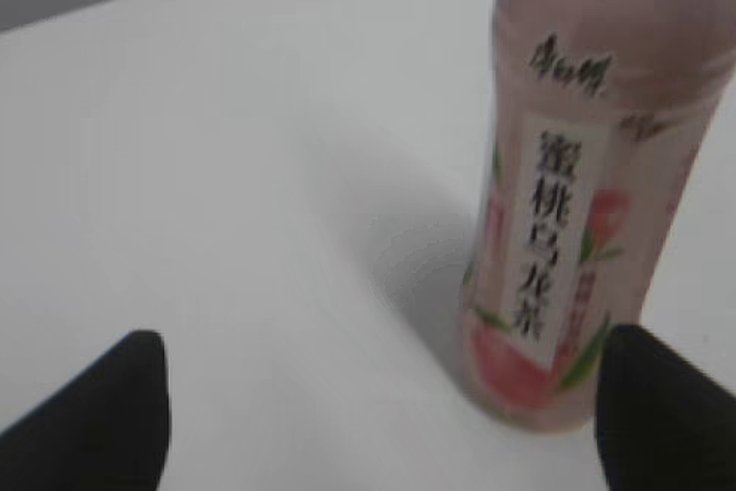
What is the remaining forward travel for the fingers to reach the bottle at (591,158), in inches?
About 3.0 inches, forward only.
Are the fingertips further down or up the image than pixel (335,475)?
In the image, the fingertips appear further up.
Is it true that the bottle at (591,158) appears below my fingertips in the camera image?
No.
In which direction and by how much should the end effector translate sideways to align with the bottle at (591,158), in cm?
About 5.4 centimeters right, I think.
